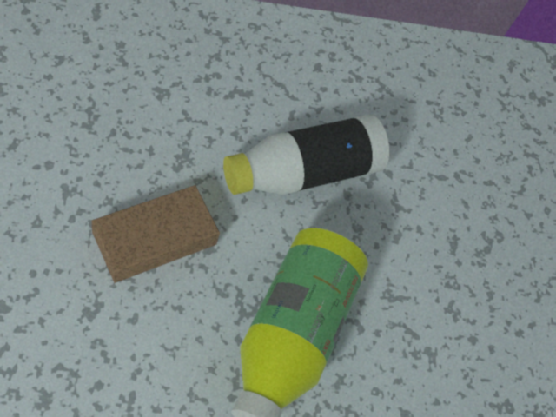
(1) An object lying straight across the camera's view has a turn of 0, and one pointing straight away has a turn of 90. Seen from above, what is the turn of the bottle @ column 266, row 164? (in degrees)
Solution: 21
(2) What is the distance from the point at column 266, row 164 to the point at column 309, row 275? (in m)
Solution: 0.100
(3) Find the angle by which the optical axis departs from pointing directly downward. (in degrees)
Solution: 31
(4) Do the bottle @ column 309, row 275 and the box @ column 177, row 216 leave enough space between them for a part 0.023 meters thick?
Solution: Yep.
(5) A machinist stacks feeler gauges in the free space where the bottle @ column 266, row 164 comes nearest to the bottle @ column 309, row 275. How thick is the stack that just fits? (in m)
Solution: 0.040
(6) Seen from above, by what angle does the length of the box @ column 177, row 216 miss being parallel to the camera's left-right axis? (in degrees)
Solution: 27
